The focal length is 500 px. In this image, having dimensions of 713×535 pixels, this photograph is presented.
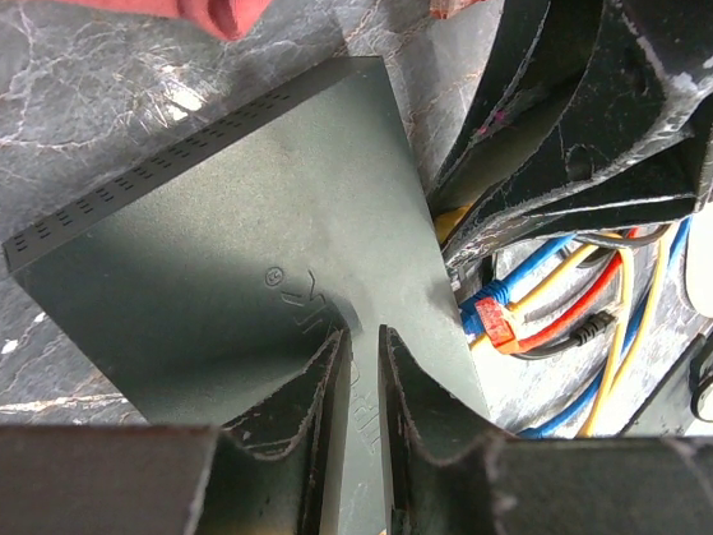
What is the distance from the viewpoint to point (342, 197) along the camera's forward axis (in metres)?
0.137

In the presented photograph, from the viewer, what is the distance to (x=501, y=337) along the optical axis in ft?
0.621

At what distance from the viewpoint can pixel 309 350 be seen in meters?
0.146

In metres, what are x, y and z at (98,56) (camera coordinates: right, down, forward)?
(-0.059, -0.048, 0.116)

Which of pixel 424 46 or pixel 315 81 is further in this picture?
pixel 424 46

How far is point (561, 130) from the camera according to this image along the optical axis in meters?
0.110

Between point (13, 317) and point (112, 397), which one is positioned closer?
point (13, 317)

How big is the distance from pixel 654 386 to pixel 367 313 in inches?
14.41

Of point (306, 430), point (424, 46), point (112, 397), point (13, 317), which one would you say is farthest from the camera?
point (424, 46)

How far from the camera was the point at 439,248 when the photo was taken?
0.555 feet

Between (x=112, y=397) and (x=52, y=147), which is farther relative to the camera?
(x=112, y=397)

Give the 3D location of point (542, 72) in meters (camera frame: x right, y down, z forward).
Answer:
(0.045, -0.047, 0.119)

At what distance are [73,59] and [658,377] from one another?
1.500 feet

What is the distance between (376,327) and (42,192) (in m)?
0.097

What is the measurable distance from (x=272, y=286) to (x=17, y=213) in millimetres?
61

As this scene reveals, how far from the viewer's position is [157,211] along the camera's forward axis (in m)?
0.109

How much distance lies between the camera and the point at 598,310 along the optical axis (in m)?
0.302

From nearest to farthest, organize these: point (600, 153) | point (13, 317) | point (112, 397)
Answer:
point (600, 153)
point (13, 317)
point (112, 397)

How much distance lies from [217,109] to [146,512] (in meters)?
0.122

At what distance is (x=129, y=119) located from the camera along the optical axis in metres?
0.123

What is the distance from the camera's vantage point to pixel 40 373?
12.8 centimetres

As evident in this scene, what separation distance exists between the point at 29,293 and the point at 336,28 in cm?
10.8

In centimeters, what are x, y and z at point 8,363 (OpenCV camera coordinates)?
(-8.6, 2.4, 12.3)
